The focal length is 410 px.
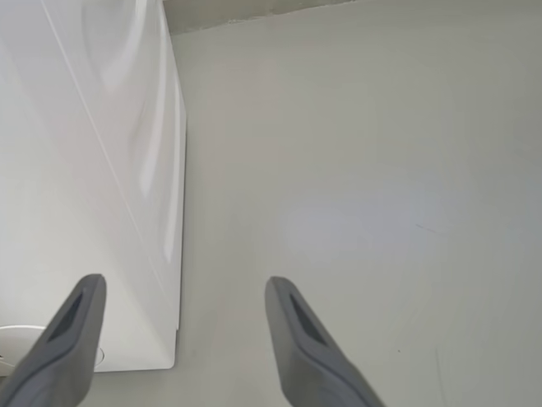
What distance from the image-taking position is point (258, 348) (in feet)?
1.141

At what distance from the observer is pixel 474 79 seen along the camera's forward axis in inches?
22.47

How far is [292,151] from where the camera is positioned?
50.9cm

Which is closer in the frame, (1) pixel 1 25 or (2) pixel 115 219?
(1) pixel 1 25

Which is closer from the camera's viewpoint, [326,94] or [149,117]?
[149,117]

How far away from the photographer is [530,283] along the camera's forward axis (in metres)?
0.383

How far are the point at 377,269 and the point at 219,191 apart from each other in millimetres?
185

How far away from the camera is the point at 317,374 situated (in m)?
0.076

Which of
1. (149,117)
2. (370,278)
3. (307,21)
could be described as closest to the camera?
(149,117)

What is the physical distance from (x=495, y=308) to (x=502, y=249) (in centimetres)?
6.2

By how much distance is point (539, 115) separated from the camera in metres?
0.518

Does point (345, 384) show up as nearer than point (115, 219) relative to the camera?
Yes

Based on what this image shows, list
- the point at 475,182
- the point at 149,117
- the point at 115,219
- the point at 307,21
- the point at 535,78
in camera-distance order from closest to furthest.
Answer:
the point at 115,219 → the point at 149,117 → the point at 475,182 → the point at 535,78 → the point at 307,21

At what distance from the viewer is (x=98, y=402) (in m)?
0.316

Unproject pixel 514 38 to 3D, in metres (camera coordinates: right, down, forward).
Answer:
(0.317, -0.218, 0.622)

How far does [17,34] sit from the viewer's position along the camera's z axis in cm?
12.7

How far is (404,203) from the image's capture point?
1.464ft

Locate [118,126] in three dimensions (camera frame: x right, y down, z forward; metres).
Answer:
(-0.091, -0.047, 0.233)

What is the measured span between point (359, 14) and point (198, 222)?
0.460 m

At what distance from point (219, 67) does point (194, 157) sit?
0.653 ft

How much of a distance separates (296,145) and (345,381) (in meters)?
0.451

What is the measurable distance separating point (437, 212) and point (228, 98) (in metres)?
0.306

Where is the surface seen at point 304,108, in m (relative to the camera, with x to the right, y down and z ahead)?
(0.042, -0.124, 0.560)
